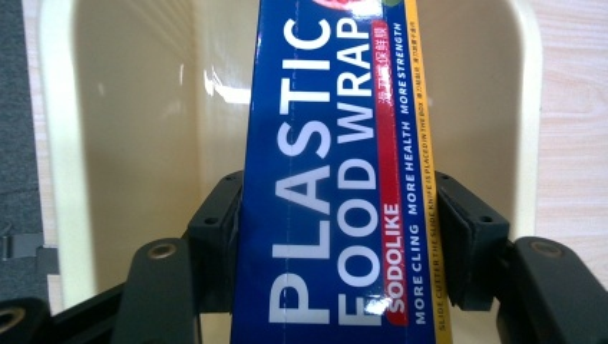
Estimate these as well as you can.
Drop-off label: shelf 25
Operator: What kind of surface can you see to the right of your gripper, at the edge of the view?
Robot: A light wood-grain tabletop
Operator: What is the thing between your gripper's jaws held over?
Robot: A cream plastic bin
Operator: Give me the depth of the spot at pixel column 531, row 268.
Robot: 61 mm.
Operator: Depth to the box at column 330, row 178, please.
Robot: 88 mm.
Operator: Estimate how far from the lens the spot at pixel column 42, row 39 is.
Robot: 91 mm.
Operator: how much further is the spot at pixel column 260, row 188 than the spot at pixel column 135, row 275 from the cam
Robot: 27 mm.
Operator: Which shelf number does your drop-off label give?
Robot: The label gives shelf 25.
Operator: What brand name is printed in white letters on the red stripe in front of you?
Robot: SODOLIKE
